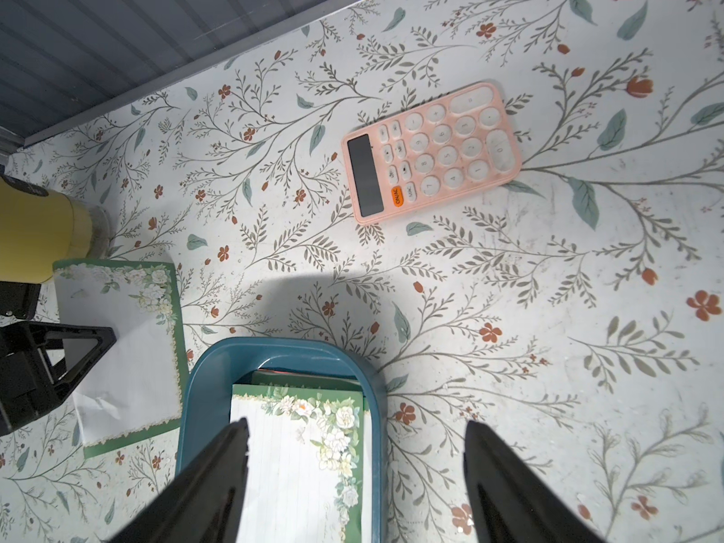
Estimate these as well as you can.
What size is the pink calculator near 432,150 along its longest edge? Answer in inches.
roughly 5.6 in
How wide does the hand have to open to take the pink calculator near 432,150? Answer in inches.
roughly 3.4 in
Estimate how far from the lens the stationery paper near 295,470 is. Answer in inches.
roughly 10.0 in
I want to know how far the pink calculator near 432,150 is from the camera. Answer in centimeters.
roughly 26.1 cm
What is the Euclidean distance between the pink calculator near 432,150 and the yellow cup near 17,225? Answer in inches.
roughly 16.7 in
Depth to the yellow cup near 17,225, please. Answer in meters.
roughly 0.315 m
